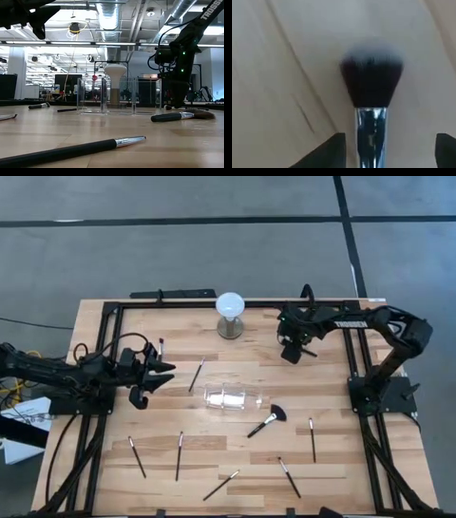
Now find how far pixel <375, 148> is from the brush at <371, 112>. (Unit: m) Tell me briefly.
The estimated distance from pixel <375, 148> to the brush at <371, 112> is 0.016 m.

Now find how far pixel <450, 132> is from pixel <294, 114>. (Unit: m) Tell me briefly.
The estimated distance from pixel <450, 132> to pixel <294, 114> is 0.074 m.

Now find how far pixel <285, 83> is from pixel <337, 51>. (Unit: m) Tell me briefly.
The estimated distance from pixel <285, 83> to pixel <337, 51> is 0.025 m.

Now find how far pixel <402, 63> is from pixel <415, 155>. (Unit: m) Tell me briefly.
The estimated distance from pixel <402, 63> to pixel <415, 155> is 0.044 m.

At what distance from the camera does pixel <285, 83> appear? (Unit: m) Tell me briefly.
Pixel <285, 83> is at a depth of 0.112 m.

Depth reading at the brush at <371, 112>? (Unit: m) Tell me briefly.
From where the picture was taken, the brush at <371, 112> is about 0.111 m away.

